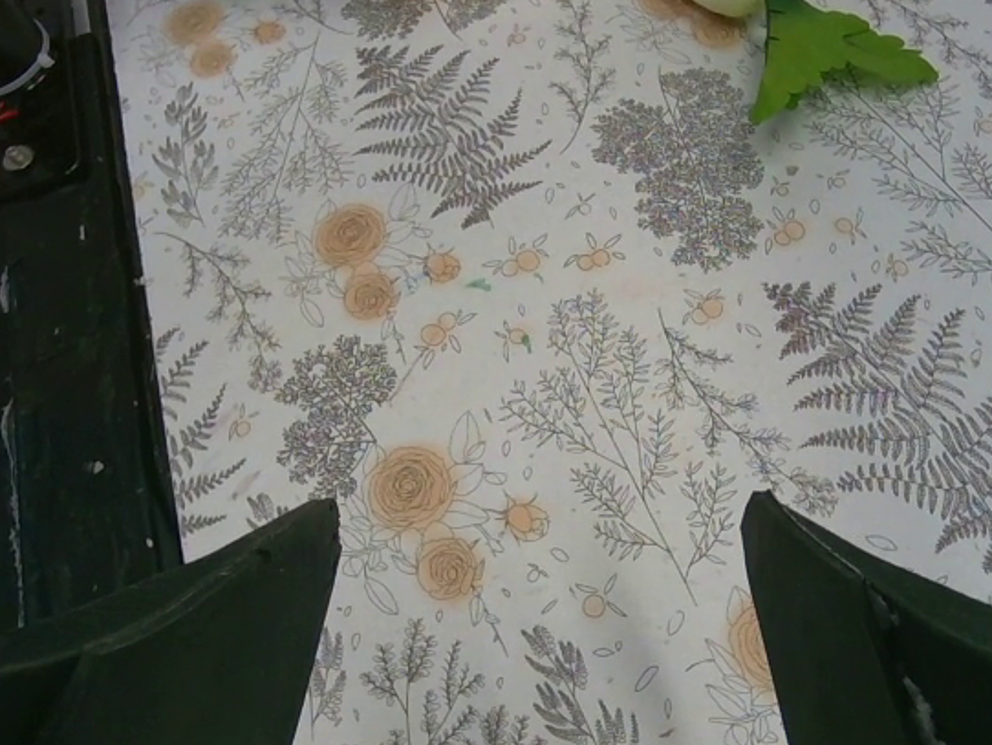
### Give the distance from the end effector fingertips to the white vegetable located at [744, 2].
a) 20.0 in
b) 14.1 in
b)

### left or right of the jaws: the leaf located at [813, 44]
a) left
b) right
b)

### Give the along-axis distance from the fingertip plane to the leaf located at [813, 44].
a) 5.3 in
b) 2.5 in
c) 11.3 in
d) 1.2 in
c)

